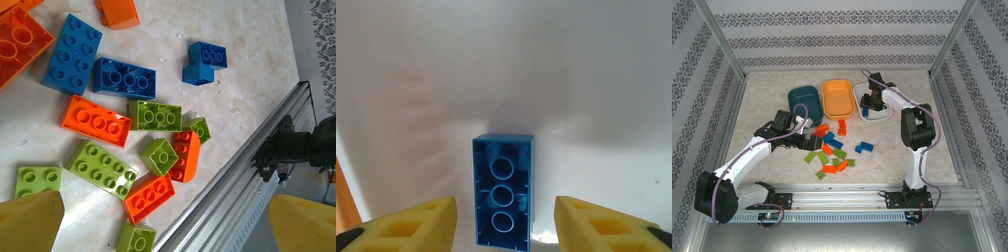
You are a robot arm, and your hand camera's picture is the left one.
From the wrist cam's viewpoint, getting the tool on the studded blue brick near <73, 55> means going up.
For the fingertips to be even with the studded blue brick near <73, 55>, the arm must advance twelve centimetres.
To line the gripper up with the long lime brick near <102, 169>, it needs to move six centimetres to the left.
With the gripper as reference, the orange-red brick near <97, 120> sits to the left.
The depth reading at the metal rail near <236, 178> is thirty-seven centimetres.
